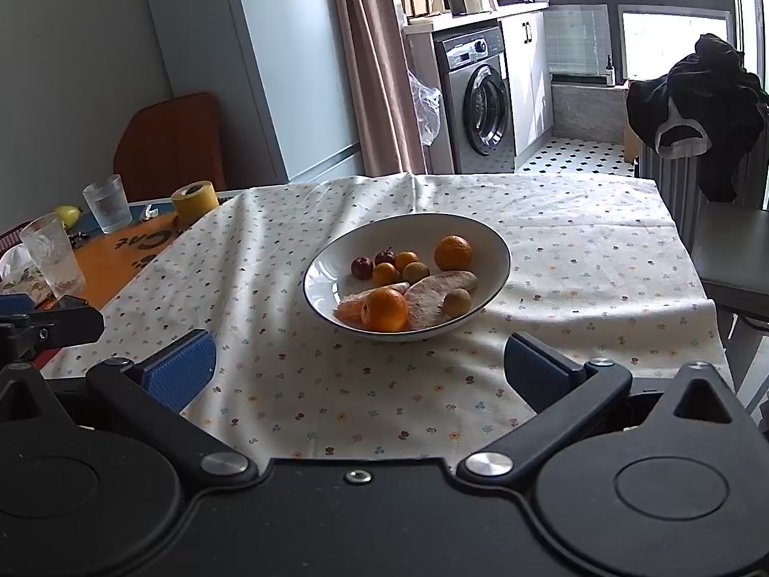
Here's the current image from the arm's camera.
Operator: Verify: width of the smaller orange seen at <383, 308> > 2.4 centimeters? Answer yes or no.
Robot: Yes
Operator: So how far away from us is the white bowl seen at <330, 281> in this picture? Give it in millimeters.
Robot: About 473 millimeters
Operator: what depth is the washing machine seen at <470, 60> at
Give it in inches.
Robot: About 73.4 inches
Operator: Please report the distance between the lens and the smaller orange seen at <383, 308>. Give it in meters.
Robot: About 0.379 meters
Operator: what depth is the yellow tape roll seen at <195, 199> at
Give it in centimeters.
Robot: About 74.0 centimeters
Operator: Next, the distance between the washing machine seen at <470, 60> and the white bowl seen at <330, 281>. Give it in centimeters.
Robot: About 168.6 centimeters
